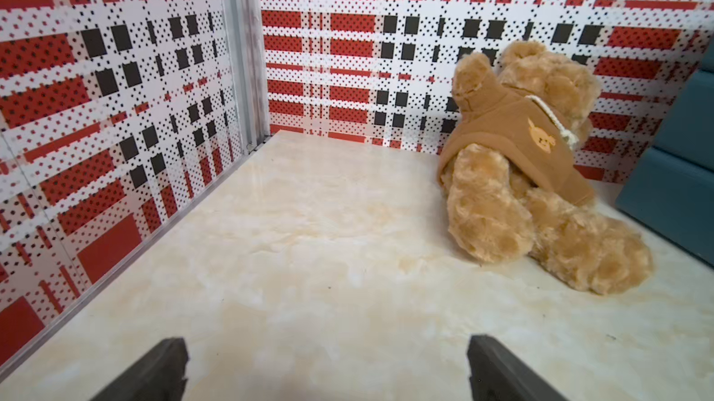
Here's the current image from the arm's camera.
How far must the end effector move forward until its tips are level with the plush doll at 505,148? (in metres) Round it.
0.21 metres
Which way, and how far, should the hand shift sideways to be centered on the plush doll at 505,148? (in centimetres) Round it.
18 centimetres to the right
